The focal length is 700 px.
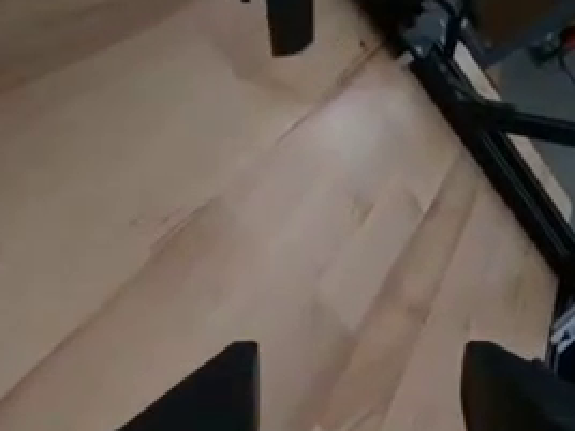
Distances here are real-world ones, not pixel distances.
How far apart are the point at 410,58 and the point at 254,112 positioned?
28.5 cm

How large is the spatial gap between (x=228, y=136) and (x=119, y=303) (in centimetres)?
16.4

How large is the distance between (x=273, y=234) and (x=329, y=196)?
0.08 m

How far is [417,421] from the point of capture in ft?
1.61

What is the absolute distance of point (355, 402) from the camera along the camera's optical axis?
45.4 cm

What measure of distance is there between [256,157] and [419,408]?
21.7 cm

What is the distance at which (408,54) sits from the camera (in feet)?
2.40

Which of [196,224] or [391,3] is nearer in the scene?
[196,224]

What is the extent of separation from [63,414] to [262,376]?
12.8 centimetres

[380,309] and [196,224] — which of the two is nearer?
[196,224]

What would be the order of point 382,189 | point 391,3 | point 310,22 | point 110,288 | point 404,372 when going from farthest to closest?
point 391,3 → point 382,189 → point 404,372 → point 110,288 → point 310,22

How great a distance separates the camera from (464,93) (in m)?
0.75

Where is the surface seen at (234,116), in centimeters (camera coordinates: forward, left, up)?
(49.7, 3.7, 6.9)

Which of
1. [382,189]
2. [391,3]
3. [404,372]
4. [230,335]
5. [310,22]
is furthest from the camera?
[391,3]

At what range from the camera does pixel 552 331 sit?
72.3cm

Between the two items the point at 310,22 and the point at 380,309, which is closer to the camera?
the point at 310,22

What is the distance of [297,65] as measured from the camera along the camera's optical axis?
1.930ft

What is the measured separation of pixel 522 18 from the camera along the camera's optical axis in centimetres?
270.6

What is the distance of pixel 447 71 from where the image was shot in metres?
0.75

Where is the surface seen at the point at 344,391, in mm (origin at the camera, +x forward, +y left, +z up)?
(450, -37, -116)

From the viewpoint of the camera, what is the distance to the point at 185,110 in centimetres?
46.2

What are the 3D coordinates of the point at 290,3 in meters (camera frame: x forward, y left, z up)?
(0.315, -0.002, 0.094)

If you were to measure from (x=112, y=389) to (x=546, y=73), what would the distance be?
3.96 meters
